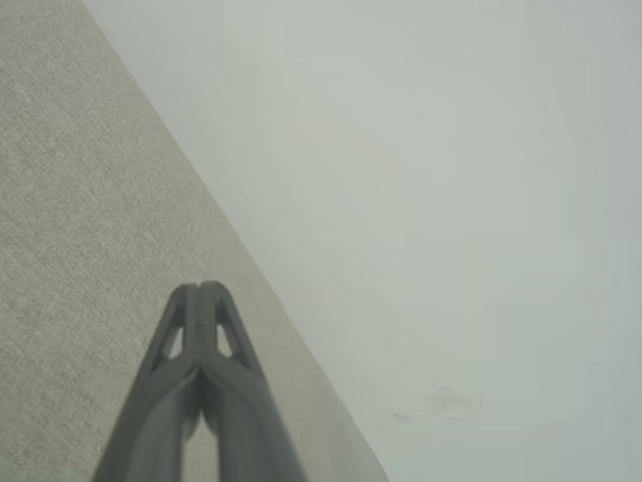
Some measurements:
depth reading for the surface at (545, 323) = 32.7 inches
nearest pick (the surface at (519, 423), the surface at (260, 177)) = The surface at (260, 177)
range to the surface at (430, 205) = 27.4 inches
true distance the surface at (260, 177) to the surface at (237, 97) = 4.5 inches
the surface at (282, 71) distance from lens = 22.8 inches
the surface at (209, 223) distance from the surface at (282, 71) = 10.6 inches
